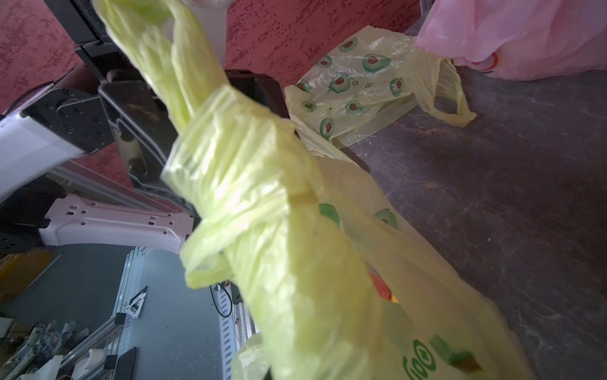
the point at (147,322) depth value: 59.3 centimeters.
the point at (444,148) depth: 38.4 centimeters.
the point at (399,48) / the point at (147,322) distance: 91.8 centimeters.
further back: the point at (494,276) or the point at (399,48): The point at (399,48).
the point at (444,148)–the point at (494,276) distance: 20.3 centimeters.
the point at (513,238) depth (from camera): 28.0 centimeters.
